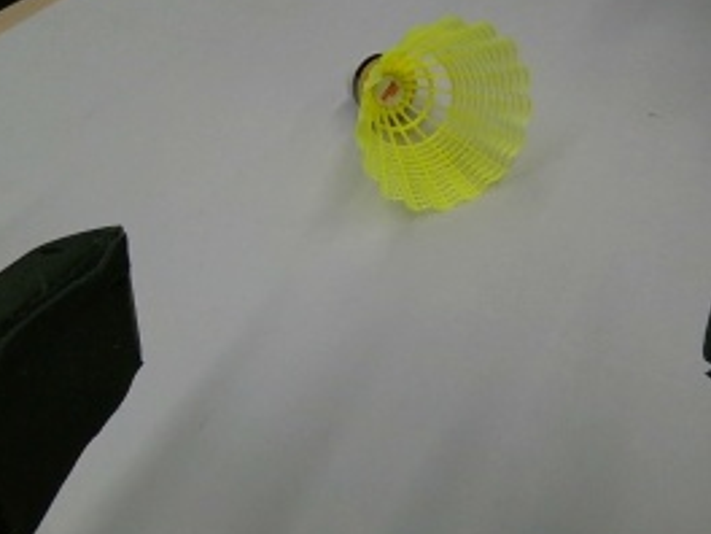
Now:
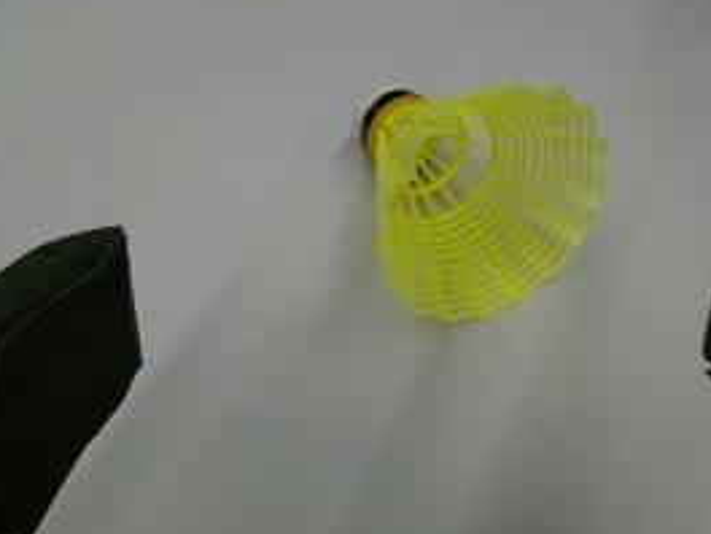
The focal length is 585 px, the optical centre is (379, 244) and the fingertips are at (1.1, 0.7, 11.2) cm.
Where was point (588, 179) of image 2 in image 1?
[519, 103]
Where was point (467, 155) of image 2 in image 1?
[434, 100]
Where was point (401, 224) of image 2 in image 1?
[381, 147]
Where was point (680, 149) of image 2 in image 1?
[607, 101]
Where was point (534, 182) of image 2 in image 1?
[482, 113]
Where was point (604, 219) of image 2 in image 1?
[539, 145]
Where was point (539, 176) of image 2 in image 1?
[486, 107]
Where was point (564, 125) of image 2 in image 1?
[497, 59]
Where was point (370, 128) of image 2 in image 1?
[358, 82]
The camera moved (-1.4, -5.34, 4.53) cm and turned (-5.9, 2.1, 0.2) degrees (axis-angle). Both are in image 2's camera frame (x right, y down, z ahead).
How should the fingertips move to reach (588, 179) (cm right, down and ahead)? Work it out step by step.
Same point in image 1: (519, 103)
Lens distortion: small
Corrected for the turn = (519, 103) rotated by (5.9, -2.1, -0.2) degrees = (500, 38)
Parallax in y = 38 − 179 = -141 px
Pixels from centre = 38 − 244 = -206 px
Depth = (focal length × move down − pixels from centre × move ahead) / parallax = (585 × (-5.34) − (-206) × 4.53) / (-141) = (-3123.9 − (-933.18)) / (-141) = -2190.72 / (-141) = 15.5 cm
Right of the camera = (x − centre x) × depth / focal length = (588 − 379) × 15.5 / 585 = 5.5 cm
Down from the camera = (y − centre y) × depth / focal length = (179 − 244) × 15.5 / 585 = -1.7 cm
Offset = (right, down, depth) − fingertips = (5.5, -1.7, 15.5) − (1.1, 0.7, 11.2) = (4.4, -2.4, 4.3) cm
Between the fingers? no
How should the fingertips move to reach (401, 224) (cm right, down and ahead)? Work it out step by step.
Same point in image 1: (381, 147)
Lens distortion: small
Corrected for the turn = (381, 147) rotated by (5.9, -2.1, -0.2) degrees = (359, 84)
Parallax in y = 84 − 224 = -140 px
Pixels from centre = 84 − 244 = -160 px
Depth = (focal length × move down − pixels from centre × move ahead) / parallax = (585 × (-5.34) − (-160) × 4.53) / (-140) = (-3123.9 − (-724.8)) / (-140) = -2399.1 / (-140) = 17.1 cm
Right of the camera = (x − centre x) × depth / focal length = (401 − 379) × 17.1 / 585 = 0.6 cm
Down from the camera = (y − centre y) × depth / focal length = (224 − 244) × 17.1 / 585 = -0.6 cm
Offset = (right, down, depth) − fingertips = (0.6, -0.6, 17.1) − (1.1, 0.7, 11.2) = (-0.5, -1.3, 5.9) cm
Between the fingers? no
